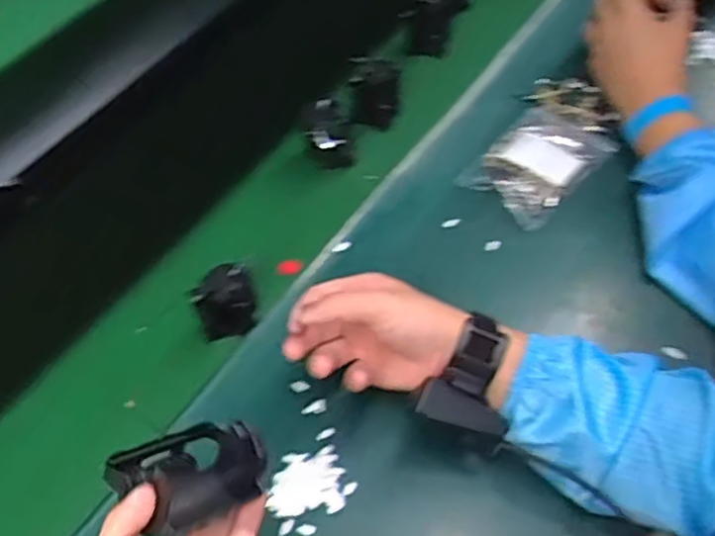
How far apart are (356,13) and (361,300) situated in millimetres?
947

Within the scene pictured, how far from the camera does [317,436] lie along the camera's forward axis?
1.857ft

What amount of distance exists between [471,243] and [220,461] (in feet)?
1.158

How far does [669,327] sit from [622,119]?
0.783 feet

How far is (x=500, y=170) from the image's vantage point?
2.248 feet

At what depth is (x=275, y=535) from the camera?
0.530 m

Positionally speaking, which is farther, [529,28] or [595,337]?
[529,28]

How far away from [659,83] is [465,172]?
0.829 ft

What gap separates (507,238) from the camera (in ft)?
2.168

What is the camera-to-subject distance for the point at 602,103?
2.438 ft

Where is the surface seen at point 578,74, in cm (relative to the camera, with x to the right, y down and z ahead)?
(23.6, -20.7, 74.8)

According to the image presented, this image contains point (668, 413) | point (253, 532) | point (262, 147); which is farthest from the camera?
point (262, 147)

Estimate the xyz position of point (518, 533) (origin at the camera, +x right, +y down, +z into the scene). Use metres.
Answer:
(0.120, 0.199, 0.524)

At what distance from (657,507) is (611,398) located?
3.13 inches

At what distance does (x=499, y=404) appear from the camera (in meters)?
0.513

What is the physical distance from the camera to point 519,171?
26.90 inches

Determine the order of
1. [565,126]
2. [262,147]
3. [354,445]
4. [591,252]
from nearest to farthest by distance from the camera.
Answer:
[354,445] → [591,252] → [565,126] → [262,147]

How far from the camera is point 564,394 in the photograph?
0.492m

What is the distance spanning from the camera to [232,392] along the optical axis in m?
0.577

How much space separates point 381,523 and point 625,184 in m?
0.379

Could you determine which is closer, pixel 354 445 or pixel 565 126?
pixel 354 445

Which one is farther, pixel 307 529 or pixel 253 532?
pixel 307 529

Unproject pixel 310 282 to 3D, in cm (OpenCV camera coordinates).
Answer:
(-4.3, 1.3, 63.4)
